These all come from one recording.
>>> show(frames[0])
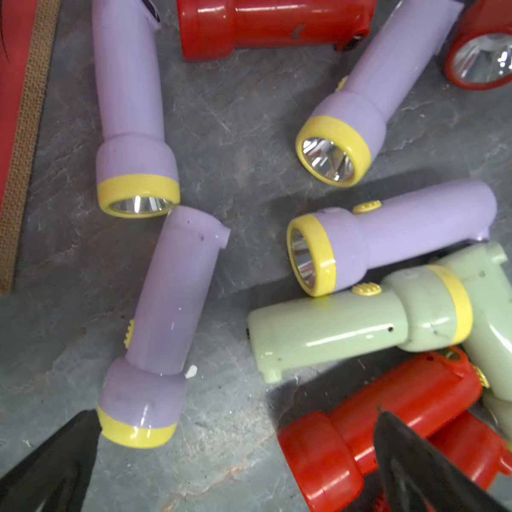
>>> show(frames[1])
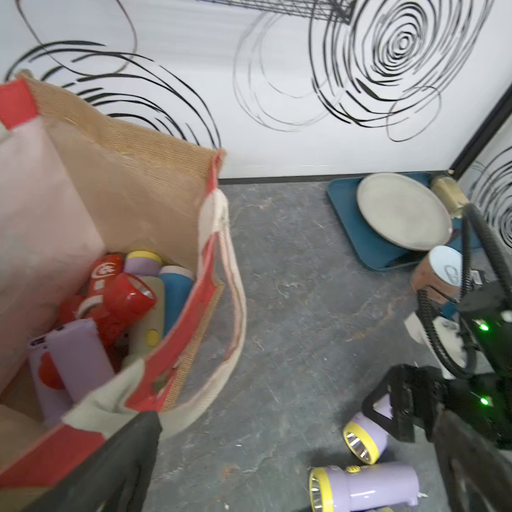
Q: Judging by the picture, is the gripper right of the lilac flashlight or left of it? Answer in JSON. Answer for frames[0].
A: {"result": "right"}
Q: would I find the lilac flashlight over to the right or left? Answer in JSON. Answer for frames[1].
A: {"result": "right"}
